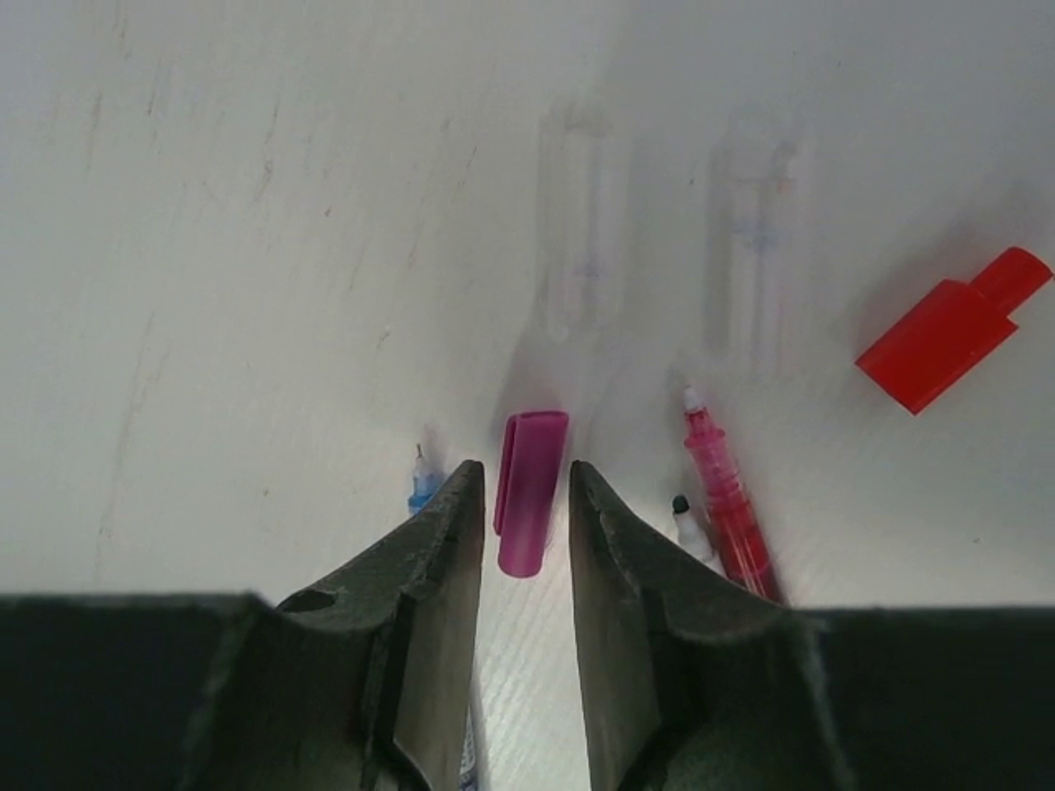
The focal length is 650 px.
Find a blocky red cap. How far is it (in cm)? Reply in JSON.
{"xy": [953, 328], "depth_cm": 12.0}
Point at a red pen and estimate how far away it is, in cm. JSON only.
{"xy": [726, 495], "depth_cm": 14.1}
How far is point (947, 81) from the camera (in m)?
0.12
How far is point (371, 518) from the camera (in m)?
0.17
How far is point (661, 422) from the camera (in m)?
0.14
